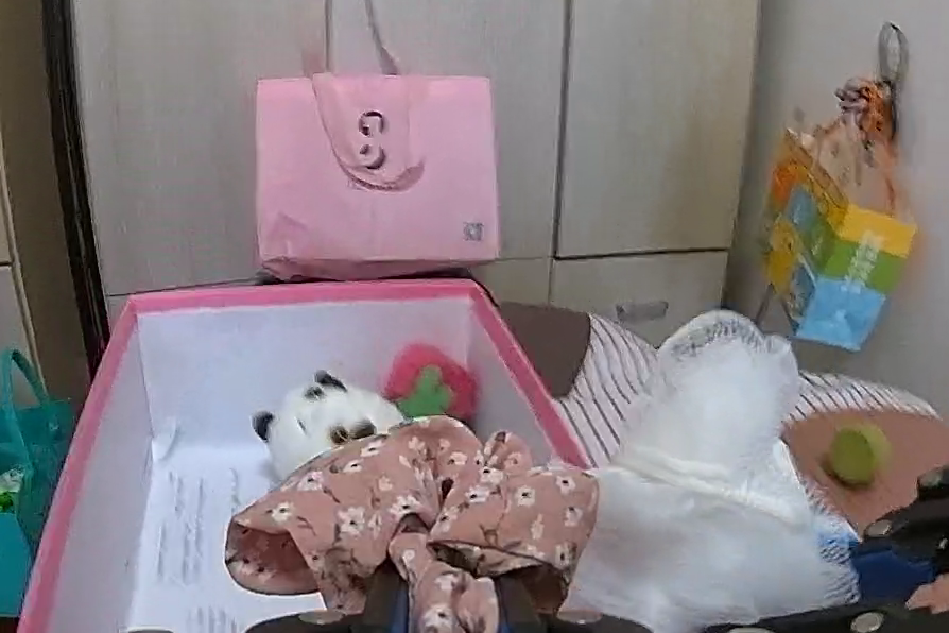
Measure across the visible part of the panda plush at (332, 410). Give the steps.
True size ≈ 6.3 cm
Edge pixels: (264, 444), (372, 391)
Size in pixels = sqrt((372 - 264)^2 + (444 - 391)^2) = 120 px
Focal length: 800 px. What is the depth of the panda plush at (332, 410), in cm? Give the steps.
Distance from the camera = focal length * true size / size in pixels = 800 * 6.3 / 120 = 42.0 cm
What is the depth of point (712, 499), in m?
0.166
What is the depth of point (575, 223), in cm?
122.8
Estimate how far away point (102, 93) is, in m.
0.953
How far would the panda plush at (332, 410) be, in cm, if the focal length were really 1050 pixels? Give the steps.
Distance from the camera = focal length * true size / size in pixels = 1050 * 6.3 / 120 = 55.1 cm
